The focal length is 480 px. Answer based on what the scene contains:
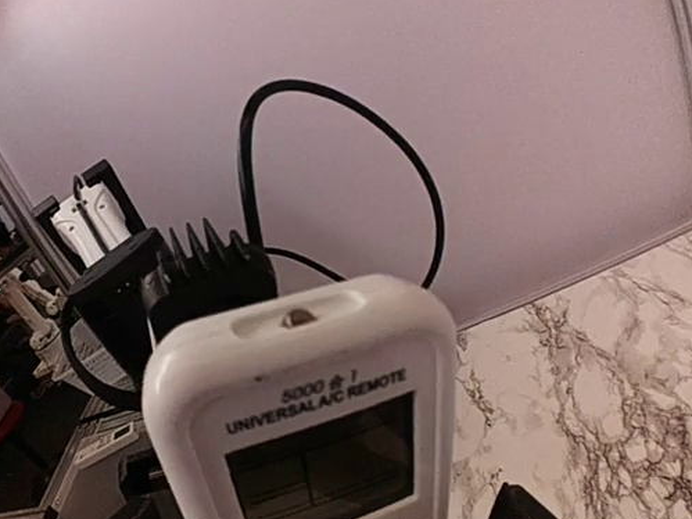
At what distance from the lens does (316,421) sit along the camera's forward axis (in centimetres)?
7.2

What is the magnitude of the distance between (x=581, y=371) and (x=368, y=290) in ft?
1.749

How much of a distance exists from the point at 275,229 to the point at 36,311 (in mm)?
950

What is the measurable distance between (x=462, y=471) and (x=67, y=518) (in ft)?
2.159

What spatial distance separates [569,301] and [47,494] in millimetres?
973

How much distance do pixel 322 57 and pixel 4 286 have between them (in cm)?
113.3

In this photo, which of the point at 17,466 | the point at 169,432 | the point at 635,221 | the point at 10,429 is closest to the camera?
the point at 169,432

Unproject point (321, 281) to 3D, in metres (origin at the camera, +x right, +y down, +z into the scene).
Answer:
(-0.037, 0.032, 0.705)

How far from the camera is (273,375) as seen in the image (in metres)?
0.066

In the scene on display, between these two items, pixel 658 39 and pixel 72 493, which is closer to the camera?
pixel 658 39

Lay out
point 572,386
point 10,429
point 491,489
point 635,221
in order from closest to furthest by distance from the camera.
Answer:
point 491,489, point 572,386, point 635,221, point 10,429

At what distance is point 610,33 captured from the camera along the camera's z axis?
1.835 feet

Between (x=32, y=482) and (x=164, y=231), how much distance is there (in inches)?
80.76

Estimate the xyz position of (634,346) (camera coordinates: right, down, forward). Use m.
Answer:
(0.351, 0.101, 0.502)

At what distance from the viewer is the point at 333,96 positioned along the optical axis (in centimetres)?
58.3

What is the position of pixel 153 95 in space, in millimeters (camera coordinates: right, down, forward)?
(-253, -221, 575)

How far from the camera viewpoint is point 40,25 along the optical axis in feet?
1.686

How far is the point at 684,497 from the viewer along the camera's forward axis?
326mm

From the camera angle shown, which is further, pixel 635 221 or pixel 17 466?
pixel 17 466

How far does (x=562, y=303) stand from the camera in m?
0.623

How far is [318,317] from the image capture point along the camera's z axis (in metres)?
0.073

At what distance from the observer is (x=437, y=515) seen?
0.292 feet

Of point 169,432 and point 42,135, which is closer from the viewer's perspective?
point 169,432
